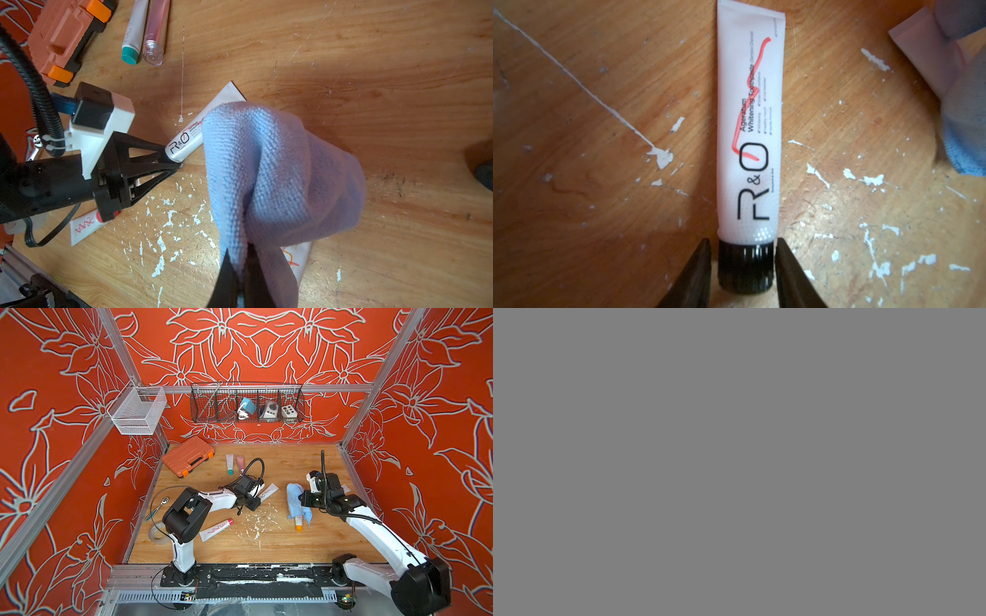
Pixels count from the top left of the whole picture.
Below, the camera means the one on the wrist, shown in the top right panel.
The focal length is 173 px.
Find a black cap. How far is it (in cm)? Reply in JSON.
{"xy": [744, 266], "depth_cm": 7.9}
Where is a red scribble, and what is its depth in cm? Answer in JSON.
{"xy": [748, 87], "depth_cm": 9.5}
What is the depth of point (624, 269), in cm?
9.0
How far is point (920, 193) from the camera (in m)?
0.13
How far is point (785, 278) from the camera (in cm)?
7.2
